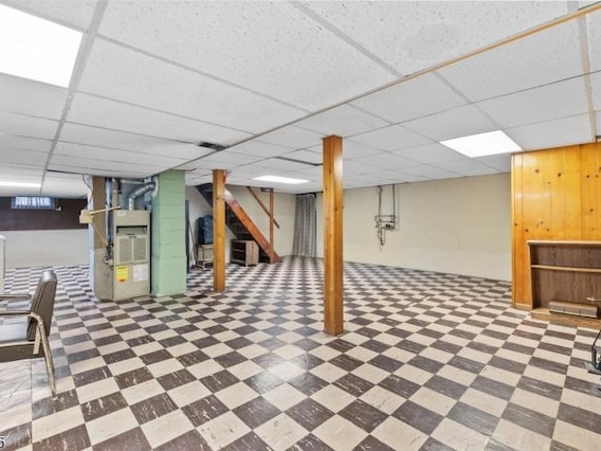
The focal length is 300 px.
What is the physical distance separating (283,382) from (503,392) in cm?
164

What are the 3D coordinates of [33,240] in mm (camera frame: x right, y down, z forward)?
(-7926, 459, 8502)

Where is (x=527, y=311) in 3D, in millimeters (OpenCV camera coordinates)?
(3096, 1184, 4259)

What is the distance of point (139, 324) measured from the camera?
11.9ft

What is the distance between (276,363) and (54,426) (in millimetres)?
1579

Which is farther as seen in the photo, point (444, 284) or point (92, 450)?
point (444, 284)

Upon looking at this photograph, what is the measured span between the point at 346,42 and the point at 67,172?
520 centimetres

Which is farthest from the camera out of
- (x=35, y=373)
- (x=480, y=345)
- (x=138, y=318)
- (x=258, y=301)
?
(x=258, y=301)

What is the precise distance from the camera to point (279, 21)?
4.40 ft

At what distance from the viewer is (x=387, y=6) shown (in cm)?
128

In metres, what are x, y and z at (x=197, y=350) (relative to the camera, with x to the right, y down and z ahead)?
(-1.02, 1.24, 2.90)

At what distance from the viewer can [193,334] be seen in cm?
333

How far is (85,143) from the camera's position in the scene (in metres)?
3.15

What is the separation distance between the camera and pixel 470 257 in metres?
6.85

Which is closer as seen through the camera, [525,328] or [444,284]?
[525,328]

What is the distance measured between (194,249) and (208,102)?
6.67 m

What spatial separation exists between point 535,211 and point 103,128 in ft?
17.4

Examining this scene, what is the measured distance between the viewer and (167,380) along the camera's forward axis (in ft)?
7.74

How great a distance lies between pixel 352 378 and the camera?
244cm

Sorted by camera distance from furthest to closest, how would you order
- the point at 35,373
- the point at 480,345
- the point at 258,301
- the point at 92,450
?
the point at 258,301 → the point at 480,345 → the point at 35,373 → the point at 92,450

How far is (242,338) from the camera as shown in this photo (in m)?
3.23

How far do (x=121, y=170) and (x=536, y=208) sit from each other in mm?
6181
